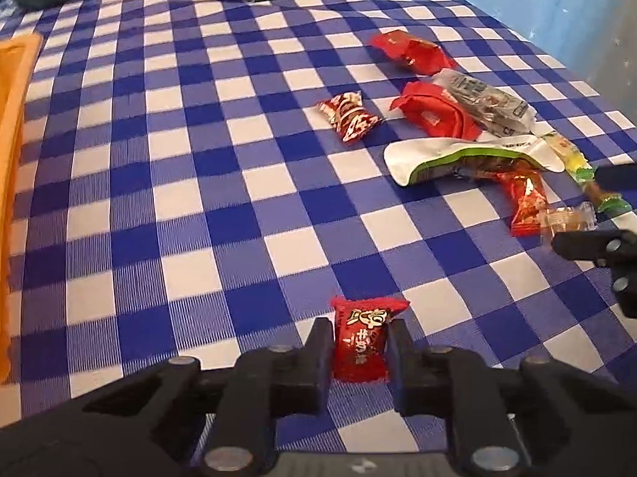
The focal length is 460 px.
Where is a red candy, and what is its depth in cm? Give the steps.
Location: (359, 320)
Edge pixels: (368, 381), (370, 299)
Apparent size = √((370 - 368)² + (381 - 299)²) = 82 px
Real size ≈ 2.8 cm
Distance from the camera = focal length · real size / apparent size = 460 · 2.8 / 82 = 15.7 cm
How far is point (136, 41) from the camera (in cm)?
37.2
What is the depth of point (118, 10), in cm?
42.3
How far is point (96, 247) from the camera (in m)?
0.219
